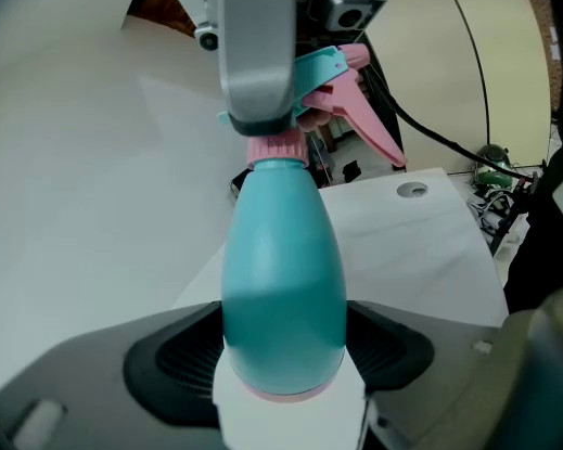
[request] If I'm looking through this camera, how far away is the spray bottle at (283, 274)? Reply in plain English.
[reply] The distance between the lens and the spray bottle at (283, 274) is 6 cm.
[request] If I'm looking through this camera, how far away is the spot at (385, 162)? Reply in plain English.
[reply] The distance between the lens and the spot at (385, 162) is 197 cm.
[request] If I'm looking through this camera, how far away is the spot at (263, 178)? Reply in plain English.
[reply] The distance between the lens and the spot at (263, 178) is 8 cm.
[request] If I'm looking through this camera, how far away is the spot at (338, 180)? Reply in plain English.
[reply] The distance between the lens and the spot at (338, 180) is 217 cm.
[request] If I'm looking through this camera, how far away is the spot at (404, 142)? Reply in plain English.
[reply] The distance between the lens and the spot at (404, 142) is 120 cm.
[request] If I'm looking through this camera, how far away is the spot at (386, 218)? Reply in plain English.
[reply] The distance between the lens and the spot at (386, 218) is 27 cm.
